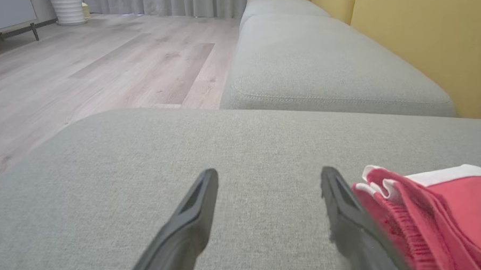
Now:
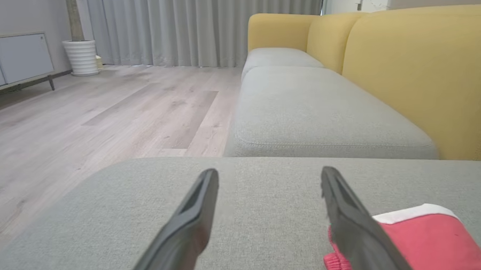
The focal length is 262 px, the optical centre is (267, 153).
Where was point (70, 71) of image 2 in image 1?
[55, 20]
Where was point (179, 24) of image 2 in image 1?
out of view
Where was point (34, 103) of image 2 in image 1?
[17, 54]
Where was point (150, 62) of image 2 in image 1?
[141, 10]
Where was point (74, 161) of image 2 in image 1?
[61, 116]
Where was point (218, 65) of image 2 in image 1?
[215, 15]
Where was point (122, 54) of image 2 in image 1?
[110, 1]
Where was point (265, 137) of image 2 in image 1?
[266, 88]
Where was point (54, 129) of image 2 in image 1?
[39, 82]
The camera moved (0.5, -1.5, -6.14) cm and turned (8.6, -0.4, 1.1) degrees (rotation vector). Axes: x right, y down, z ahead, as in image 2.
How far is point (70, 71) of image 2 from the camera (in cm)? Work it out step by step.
In image 1: (55, 20)
Lens distortion: too large to triangulate
Depth ~ 293.6 cm
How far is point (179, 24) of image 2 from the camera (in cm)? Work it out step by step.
In image 1: out of view, so can't triangulate
Depth ~ 344.0 cm
